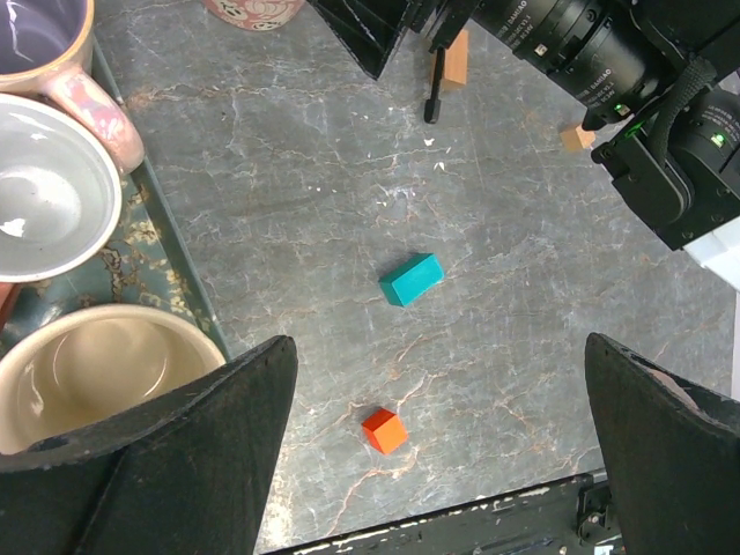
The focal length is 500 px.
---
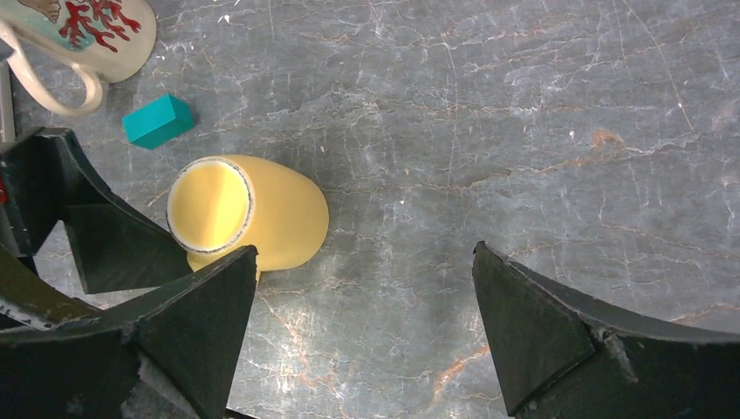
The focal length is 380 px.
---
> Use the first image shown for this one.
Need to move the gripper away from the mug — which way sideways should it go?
Right
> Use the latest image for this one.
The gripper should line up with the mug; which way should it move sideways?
Left
